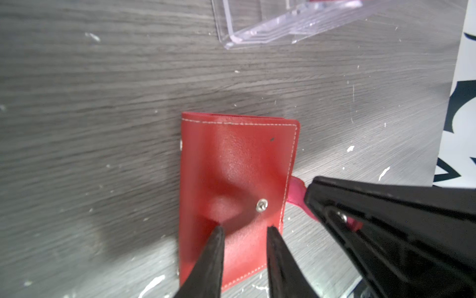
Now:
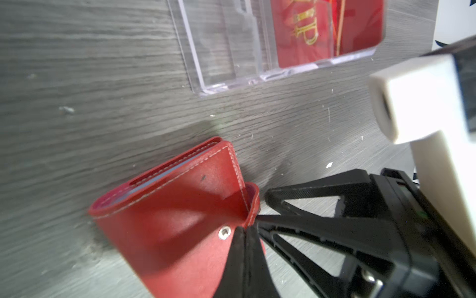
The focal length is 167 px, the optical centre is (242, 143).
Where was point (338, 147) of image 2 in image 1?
[360, 130]
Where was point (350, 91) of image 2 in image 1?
[376, 71]
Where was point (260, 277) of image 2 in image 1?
on the gripper
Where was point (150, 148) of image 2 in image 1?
[173, 95]
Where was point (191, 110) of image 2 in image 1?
[216, 61]
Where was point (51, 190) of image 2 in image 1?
[72, 123]
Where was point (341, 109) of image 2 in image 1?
[365, 89]
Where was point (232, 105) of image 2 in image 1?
[257, 63]
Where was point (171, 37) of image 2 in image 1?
out of view
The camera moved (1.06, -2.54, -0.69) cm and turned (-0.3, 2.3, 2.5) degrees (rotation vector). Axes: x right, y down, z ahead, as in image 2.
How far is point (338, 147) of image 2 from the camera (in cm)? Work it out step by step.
Same point in image 1: (360, 130)
Lens distortion: small
Without the rotation = (360, 130) rotated by (0.3, -2.3, -2.5) degrees = (350, 125)
Parallax in y = 125 − 147 = -22 px
Pixels from centre = 125 − 143 = -18 px
Depth = (focal length × move down − pixels from centre × move ahead) ÷ parallax = (167 × (-2.54) − (-18) × (-0.69)) ÷ (-22) = (-424.18 − 12.42) ÷ (-22) = -436.6 ÷ (-22) = 19.8 cm
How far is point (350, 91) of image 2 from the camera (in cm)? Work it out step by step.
Same point in image 1: (376, 71)
Lens distortion: small
Without the rotation = (376, 71) rotated by (0.3, -2.3, -2.5) degrees = (362, 67)
Parallax in y = 67 − 91 = -24 px
Pixels from centre = 67 − 143 = -76 px
Depth = (focal length × move down − pixels from centre × move ahead) ÷ parallax = (167 × (-2.54) − (-76) × (-0.69)) ÷ (-24) = (-424.18 − 52.44) ÷ (-24) = -476.62 ÷ (-24) = 19.9 cm
